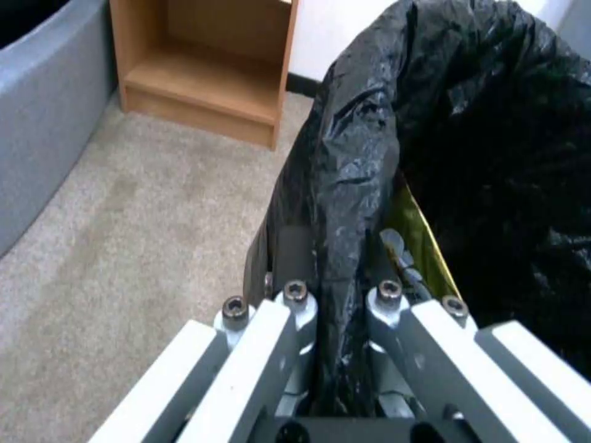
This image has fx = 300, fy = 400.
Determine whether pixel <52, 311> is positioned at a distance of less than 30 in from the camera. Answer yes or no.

yes

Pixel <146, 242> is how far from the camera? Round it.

Roughly 54 cm from the viewpoint.

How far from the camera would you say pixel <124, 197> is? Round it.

I'd say 59 cm.

